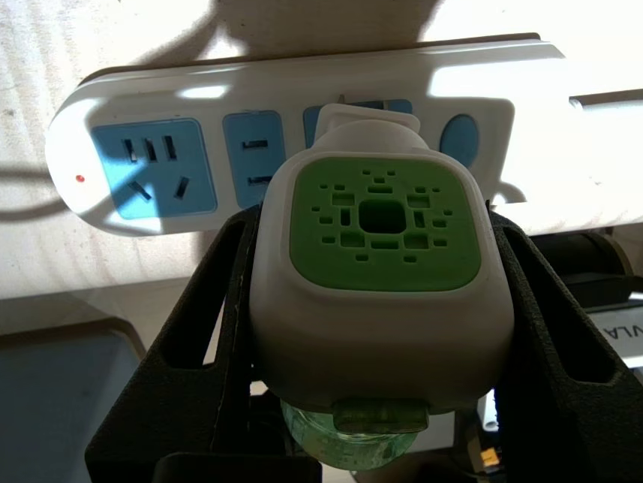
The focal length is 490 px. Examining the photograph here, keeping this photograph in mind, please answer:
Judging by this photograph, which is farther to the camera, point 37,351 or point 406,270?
point 37,351

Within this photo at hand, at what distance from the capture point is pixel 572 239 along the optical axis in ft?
1.768

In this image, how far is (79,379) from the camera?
47.70 inches

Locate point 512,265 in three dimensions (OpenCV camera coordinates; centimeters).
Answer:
(3.6, 0.4, 9.1)

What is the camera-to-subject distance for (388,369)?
7.8cm

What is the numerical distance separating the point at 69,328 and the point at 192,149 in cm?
138.5

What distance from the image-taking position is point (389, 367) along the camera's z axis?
0.078m

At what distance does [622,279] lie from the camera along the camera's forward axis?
453 millimetres

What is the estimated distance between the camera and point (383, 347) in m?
0.076

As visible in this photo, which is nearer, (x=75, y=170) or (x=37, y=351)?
(x=75, y=170)

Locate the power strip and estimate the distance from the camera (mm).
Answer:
[163, 107], 151 mm

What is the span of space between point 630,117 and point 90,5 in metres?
0.202

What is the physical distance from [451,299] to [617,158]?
0.554 feet

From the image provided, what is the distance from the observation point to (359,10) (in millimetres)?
164

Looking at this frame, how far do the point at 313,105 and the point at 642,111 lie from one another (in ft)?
0.444

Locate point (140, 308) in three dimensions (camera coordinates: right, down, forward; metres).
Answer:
(-0.480, 0.177, 1.301)

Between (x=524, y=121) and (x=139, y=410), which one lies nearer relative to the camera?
(x=139, y=410)

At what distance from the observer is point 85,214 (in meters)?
0.168
